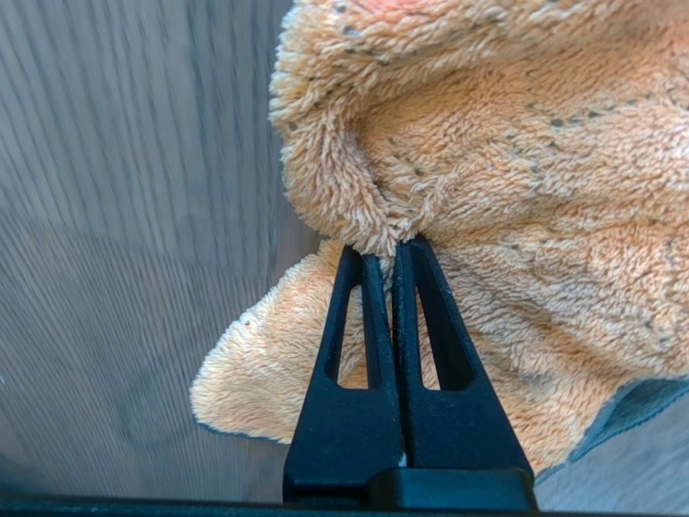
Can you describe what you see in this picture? Black gripper fingers are pinching a fluffy orange cloth with a grey-green underside, over a greyish wood-grain surface.
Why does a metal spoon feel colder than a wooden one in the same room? Metal conducts heat away from your hand faster than wood does.
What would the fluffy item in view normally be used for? Wiping and drying surfaces
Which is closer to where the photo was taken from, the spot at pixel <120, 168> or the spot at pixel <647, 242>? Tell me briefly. The spot at pixel <647, 242>, by the look of it.
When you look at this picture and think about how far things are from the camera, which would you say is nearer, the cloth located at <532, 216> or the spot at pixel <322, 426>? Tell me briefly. The spot at pixel <322, 426>, it seems.
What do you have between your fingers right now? A fluffy orange cloth
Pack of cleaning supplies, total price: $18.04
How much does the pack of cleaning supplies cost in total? $18.04
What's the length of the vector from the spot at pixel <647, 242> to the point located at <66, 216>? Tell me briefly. Roughly 18.0 cm.
